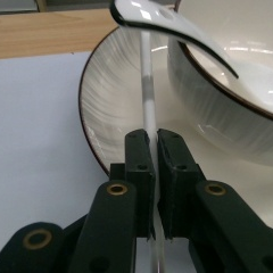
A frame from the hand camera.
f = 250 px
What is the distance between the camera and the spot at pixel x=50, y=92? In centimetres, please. The camera sees the spot at pixel x=50, y=92 at a depth of 17.8 centimetres.
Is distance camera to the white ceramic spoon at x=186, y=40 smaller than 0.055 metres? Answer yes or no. No.
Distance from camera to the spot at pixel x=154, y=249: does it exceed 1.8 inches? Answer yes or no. Yes.
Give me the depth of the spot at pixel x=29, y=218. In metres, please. The range from the camera to the spot at pixel x=29, y=218 is 0.131 metres.
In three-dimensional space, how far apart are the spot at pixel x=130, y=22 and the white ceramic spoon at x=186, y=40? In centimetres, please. The actual distance between the spot at pixel x=130, y=22 and the white ceramic spoon at x=186, y=40 is close to 2.5 centimetres.
